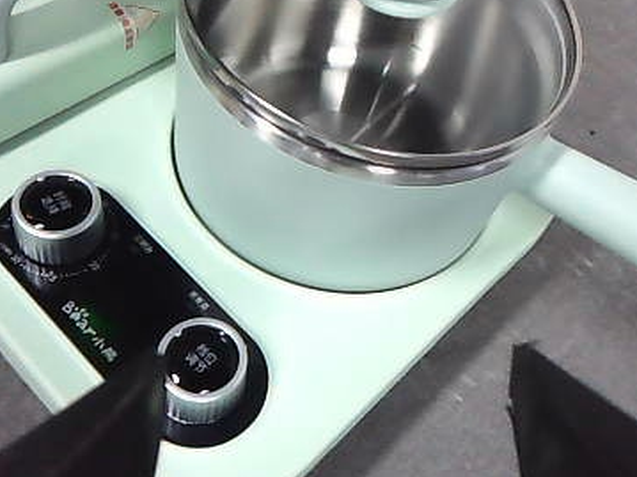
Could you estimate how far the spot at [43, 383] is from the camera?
29.8 centimeters
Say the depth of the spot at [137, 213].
34.0 centimeters
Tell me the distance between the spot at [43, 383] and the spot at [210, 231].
8.8 centimeters
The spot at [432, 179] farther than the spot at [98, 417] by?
17.1 centimeters
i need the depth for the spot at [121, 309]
31.4 centimeters
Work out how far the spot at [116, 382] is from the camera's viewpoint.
11.1 centimeters
